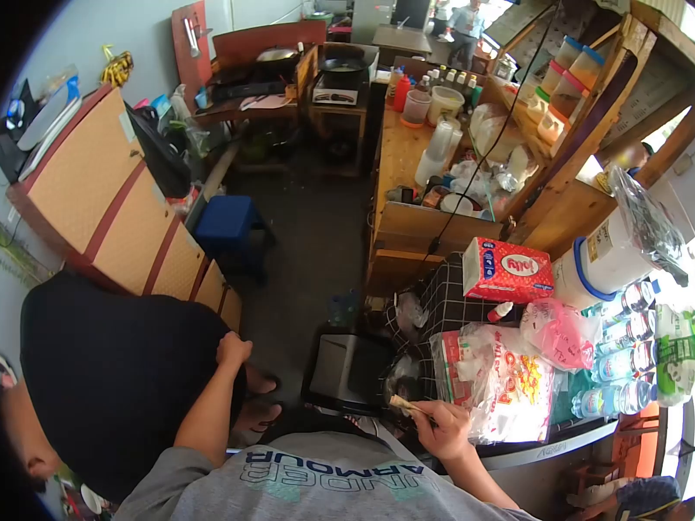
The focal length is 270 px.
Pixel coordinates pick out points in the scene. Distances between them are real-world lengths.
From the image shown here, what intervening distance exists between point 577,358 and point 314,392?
811 millimetres

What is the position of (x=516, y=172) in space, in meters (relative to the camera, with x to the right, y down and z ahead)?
(0.486, -0.266, 0.641)

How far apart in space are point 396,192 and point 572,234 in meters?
0.628

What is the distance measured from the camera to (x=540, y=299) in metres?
0.445

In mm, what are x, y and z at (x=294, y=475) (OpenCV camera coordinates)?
(-67, 231, 219)

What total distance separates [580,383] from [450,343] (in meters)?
0.366

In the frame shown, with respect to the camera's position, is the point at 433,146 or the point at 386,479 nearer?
the point at 386,479

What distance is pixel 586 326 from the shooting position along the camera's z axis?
0.352 metres

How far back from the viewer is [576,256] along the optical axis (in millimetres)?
372

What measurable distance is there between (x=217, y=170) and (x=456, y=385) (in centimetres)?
204.0

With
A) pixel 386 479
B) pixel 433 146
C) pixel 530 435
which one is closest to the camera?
pixel 386 479

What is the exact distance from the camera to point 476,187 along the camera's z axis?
76.2 cm

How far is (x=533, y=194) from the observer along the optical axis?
0.438 metres

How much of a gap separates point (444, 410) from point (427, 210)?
0.426m

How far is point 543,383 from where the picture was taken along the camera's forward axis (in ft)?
1.227

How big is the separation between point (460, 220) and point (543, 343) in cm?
34.0

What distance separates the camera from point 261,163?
6.576 ft

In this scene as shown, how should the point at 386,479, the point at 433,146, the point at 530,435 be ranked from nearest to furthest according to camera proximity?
the point at 386,479 < the point at 530,435 < the point at 433,146

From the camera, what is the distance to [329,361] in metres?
0.921

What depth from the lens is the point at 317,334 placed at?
101.7 centimetres

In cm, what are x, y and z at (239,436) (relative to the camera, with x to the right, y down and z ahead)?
(-63.2, 94.7, 115.3)

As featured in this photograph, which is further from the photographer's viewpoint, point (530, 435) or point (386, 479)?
point (530, 435)
